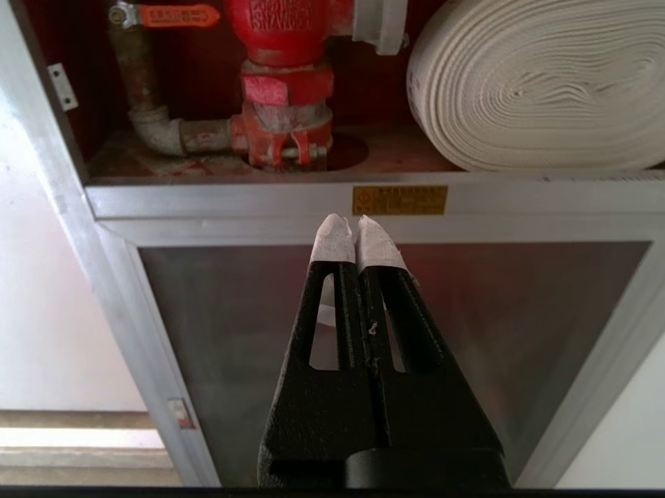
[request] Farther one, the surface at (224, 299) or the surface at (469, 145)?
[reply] Farther: the surface at (224, 299)
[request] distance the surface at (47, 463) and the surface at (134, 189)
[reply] Just about 113.2 cm.
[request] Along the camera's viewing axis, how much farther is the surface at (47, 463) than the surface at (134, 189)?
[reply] Depth difference is 73.2 cm.
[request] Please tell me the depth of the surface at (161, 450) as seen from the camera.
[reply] Its depth is about 115.1 cm.
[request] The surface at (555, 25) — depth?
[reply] Estimated at 39.1 cm.
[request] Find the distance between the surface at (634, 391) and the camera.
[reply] It's about 63.5 cm away.
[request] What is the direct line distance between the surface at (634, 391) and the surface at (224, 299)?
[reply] Just about 57.8 cm.
